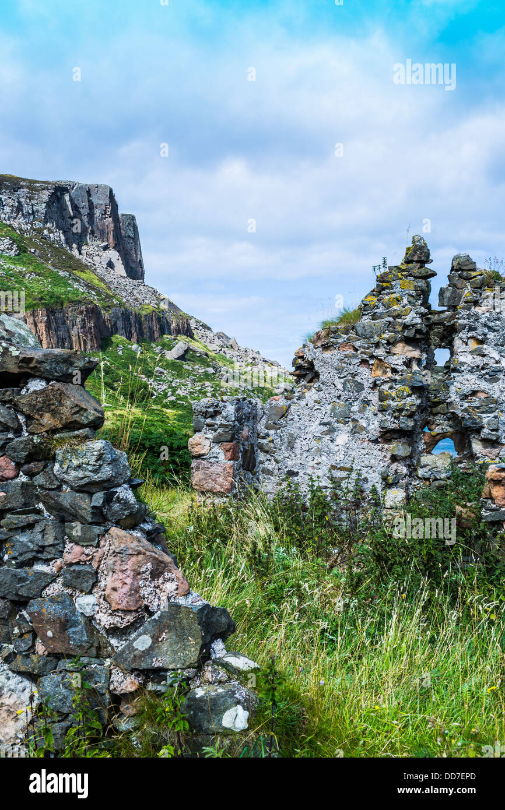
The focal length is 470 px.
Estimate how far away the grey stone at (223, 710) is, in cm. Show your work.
Endpoints: (181, 707), (254, 707)
True size ≈ 33.8 cm
Apparent size = 254 − 181 = 73 px
Distance from the camera = focal length × true size / apparent size = 470 × 33.8 / 73 = 217.6 cm
